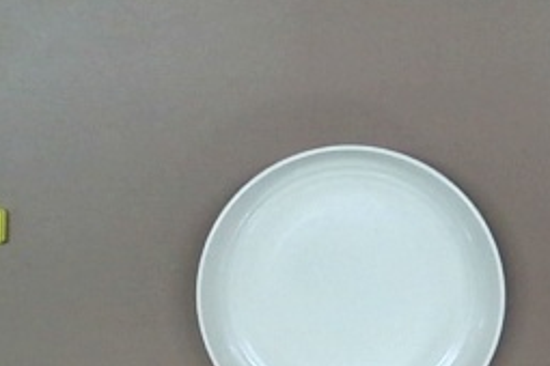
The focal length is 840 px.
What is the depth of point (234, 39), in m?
0.54
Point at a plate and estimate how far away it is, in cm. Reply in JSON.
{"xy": [350, 289], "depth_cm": 55.8}
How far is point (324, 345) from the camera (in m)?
0.56
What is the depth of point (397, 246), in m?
0.55
